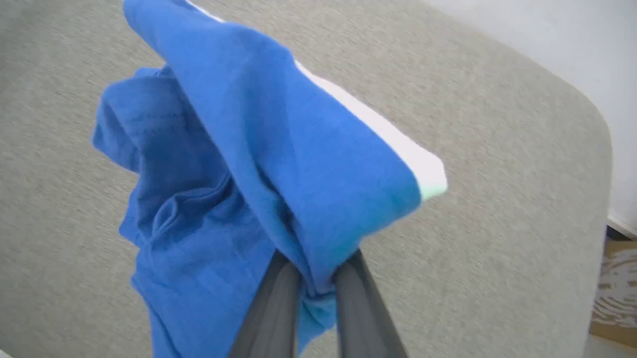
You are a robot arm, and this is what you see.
1. Tell me the distance from the viewpoint to the point at [520, 162].
A) 9.1 inches
B) 16.1 inches
A
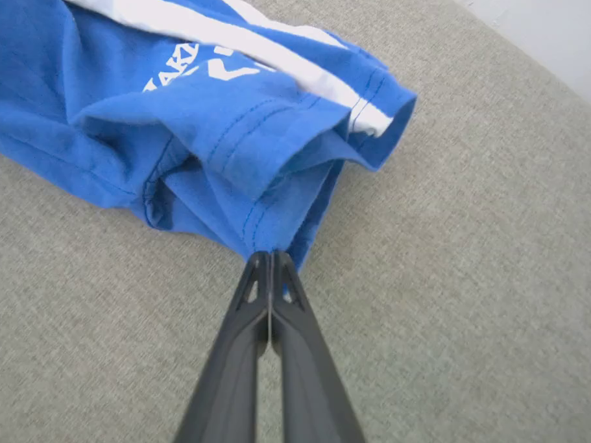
2. Tell me the distance from the viewpoint to the point at [119, 366].
A) 5.7 inches
B) 8.5 inches
C) 12.7 inches
A
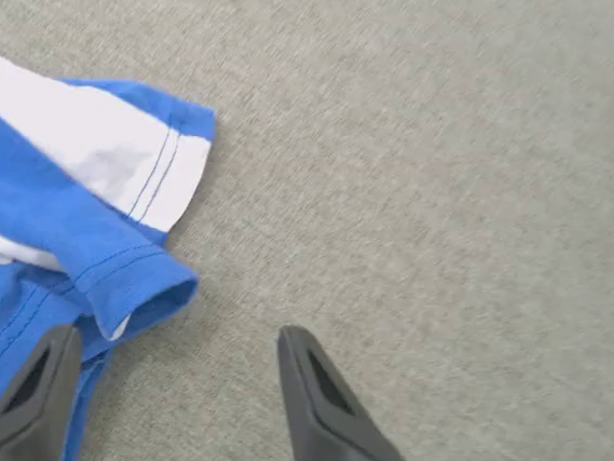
3. Tell me the distance from the viewpoint to the point at [85, 45].
A) 4.4 inches
B) 2.1 inches
C) 9.3 inches
C
